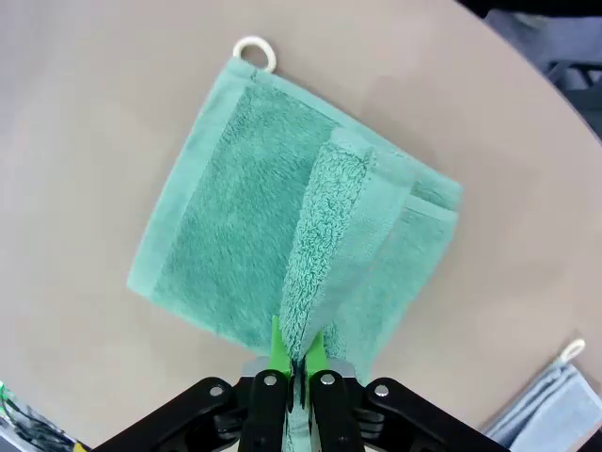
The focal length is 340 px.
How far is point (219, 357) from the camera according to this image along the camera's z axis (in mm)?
266

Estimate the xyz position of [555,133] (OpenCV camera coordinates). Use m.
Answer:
(0.196, -0.077, 0.204)

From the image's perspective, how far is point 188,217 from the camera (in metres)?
0.21

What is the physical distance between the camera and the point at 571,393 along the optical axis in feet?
0.86

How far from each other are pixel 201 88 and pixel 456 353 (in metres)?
0.29

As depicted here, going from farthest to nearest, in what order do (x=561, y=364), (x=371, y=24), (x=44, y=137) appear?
(x=561, y=364) → (x=44, y=137) → (x=371, y=24)

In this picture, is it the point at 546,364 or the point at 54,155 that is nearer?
the point at 54,155

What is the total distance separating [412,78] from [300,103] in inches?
2.98

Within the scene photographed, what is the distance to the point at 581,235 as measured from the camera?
227mm

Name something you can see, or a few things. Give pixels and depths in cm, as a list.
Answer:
- green towel (282,227): 20.8 cm

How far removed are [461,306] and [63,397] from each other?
1.442 ft

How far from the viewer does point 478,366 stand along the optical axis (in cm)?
26.6

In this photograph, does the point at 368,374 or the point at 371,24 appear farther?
the point at 368,374

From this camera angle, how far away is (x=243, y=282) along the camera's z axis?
219mm

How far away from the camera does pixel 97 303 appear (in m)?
0.26

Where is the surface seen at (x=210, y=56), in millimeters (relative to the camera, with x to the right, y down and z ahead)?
(-61, -115, 198)

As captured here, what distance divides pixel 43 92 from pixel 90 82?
0.173ft

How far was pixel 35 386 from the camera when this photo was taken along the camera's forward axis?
30.2cm
